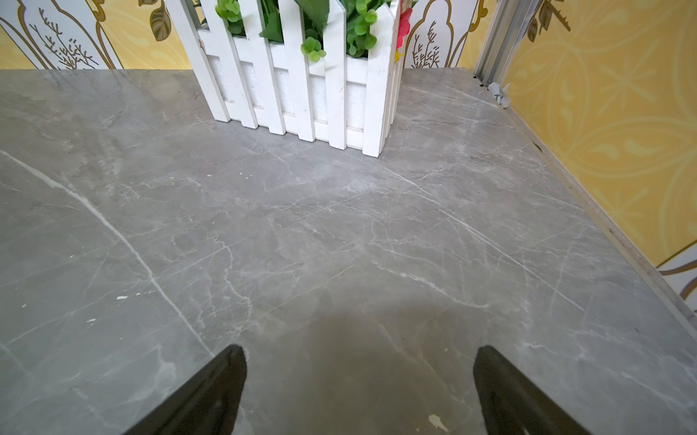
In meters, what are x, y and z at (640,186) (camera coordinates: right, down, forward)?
(0.288, -0.031, 0.247)

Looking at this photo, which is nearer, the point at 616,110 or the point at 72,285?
the point at 72,285

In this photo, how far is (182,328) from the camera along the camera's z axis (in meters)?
0.156

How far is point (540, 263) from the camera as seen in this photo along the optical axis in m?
0.200

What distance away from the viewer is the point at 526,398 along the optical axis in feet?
0.224

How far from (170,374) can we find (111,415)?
1.12 inches

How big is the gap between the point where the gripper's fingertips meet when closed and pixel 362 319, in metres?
0.072

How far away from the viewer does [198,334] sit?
0.155 m

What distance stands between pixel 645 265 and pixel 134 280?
420mm

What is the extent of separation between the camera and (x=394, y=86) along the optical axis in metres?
0.251

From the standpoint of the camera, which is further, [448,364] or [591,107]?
[591,107]

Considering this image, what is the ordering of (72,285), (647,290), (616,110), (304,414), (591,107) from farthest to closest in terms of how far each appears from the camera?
(591,107) > (616,110) > (647,290) > (72,285) > (304,414)

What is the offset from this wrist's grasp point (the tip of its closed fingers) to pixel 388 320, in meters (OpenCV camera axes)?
(0.021, 0.014, 0.071)

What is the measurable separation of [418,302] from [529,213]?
0.146m

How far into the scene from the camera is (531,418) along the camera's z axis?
0.213ft

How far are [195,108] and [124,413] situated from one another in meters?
0.303

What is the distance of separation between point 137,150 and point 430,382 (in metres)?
0.336

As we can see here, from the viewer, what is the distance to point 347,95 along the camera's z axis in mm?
233

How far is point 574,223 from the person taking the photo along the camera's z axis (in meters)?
0.229

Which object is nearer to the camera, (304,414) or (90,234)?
(304,414)

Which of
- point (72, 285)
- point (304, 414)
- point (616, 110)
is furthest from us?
point (616, 110)

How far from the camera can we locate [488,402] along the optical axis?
87 millimetres

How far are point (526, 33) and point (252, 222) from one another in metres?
0.472

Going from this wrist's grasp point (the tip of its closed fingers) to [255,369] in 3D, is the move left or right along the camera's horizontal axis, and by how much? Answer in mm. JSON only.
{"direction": "left", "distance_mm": 60}

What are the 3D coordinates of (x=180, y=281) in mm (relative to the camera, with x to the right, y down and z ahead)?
(-125, 41, 175)

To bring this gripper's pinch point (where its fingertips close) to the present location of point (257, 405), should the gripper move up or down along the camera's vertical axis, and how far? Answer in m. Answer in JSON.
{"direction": "down", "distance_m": 0.045}

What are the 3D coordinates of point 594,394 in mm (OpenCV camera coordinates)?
(143, 98, 147)
